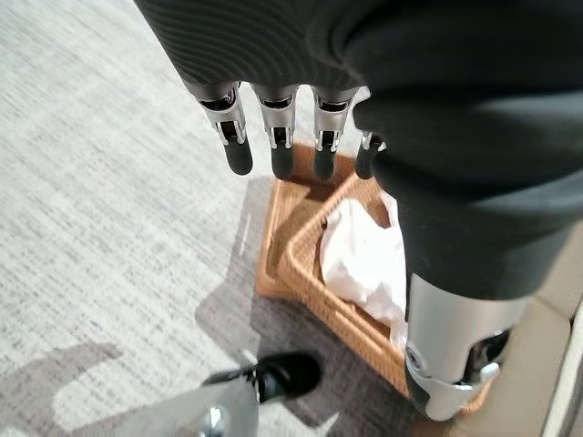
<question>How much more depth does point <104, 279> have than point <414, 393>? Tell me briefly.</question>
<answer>15.5 inches.</answer>
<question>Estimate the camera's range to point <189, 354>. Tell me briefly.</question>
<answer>18.6 inches or so.</answer>
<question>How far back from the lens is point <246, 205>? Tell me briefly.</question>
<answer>It's roughly 23.2 inches from the lens.</answer>
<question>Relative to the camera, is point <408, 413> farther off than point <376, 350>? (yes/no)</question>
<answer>yes</answer>
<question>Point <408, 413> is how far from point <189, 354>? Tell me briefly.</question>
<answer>I get 15.7 inches.</answer>
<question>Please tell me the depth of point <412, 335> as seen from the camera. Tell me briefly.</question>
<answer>Close to 3.2 inches.</answer>
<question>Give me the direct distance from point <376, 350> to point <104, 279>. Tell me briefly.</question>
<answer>It comes to 17.8 inches.</answer>
